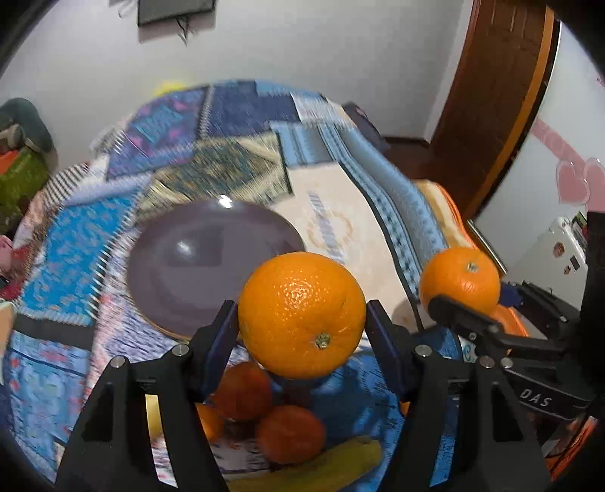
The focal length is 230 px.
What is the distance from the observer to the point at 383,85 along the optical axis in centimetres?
135.3

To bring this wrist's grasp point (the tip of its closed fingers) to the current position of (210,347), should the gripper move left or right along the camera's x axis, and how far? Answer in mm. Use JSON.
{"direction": "left", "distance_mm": 34}

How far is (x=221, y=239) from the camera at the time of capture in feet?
0.84

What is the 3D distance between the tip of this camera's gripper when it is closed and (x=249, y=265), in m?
0.12

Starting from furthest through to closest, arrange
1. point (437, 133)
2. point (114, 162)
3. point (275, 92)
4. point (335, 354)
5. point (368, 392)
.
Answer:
1. point (437, 133)
2. point (275, 92)
3. point (114, 162)
4. point (368, 392)
5. point (335, 354)

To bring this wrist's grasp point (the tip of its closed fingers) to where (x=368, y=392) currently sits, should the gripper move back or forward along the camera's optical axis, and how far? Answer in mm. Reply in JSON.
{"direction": "forward", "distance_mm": 34}

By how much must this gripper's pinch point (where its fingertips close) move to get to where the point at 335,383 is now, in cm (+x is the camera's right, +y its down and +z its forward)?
(2.7, 8.3, 3.9)

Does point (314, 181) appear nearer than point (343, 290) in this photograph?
No

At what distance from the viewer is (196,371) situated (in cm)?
6.4

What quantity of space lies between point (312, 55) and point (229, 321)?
151.0 centimetres

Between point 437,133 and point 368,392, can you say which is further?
point 437,133

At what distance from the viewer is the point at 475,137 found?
1.35 metres

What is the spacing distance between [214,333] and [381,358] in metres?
0.07

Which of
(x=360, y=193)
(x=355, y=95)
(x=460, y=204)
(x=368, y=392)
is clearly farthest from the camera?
(x=460, y=204)

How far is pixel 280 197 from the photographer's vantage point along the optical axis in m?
0.33

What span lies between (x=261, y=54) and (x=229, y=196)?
1186 millimetres

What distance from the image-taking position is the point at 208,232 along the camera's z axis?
25.8cm

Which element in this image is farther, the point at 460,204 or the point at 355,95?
the point at 460,204

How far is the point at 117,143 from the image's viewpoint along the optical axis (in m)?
0.34

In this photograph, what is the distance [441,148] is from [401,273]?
2097 mm

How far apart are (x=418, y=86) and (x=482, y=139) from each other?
0.68 m

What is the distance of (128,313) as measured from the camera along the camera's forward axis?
0.580 feet

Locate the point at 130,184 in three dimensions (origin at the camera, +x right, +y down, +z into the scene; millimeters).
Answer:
(-316, -108, 329)

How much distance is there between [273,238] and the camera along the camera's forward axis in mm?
264

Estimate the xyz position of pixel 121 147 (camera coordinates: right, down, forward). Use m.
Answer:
(-0.383, -0.203, 0.345)

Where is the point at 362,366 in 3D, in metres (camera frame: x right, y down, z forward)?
(0.052, 0.108, 0.181)

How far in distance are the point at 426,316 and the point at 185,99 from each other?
0.62 meters
